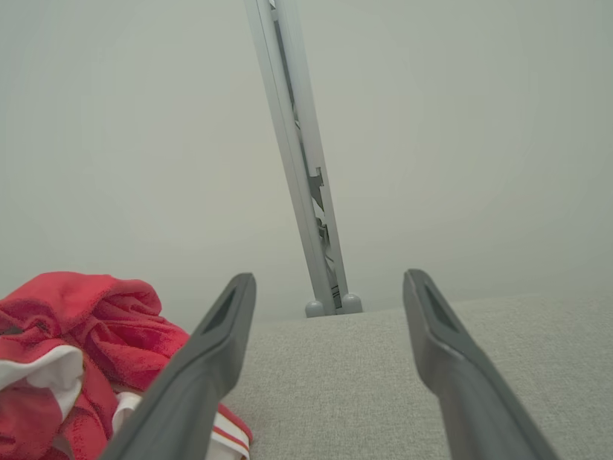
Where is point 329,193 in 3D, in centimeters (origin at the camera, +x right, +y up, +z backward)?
(4.1, 6.5, -65.3)

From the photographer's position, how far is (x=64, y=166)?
27.63 inches

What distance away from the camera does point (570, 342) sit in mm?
294

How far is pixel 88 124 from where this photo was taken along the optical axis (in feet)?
2.198

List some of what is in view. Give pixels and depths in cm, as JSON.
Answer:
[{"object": "garment", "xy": [65, 324], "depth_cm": 20.2}]

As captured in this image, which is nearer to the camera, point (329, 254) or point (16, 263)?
point (329, 254)

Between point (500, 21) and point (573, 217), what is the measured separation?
1.096ft

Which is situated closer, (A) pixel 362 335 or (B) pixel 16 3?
(A) pixel 362 335

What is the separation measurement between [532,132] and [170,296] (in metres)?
0.721

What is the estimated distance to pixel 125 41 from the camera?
2.027ft

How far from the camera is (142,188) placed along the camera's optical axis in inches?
27.32

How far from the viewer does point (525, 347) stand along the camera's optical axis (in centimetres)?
29.8

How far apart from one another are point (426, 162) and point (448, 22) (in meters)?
0.204

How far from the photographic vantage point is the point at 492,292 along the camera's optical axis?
0.658 metres

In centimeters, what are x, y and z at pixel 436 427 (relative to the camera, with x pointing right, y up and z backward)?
(8.8, -13.4, -23.8)

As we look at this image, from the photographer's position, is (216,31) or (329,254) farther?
(329,254)

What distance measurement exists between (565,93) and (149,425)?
0.682 metres

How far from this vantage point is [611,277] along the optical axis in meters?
0.614
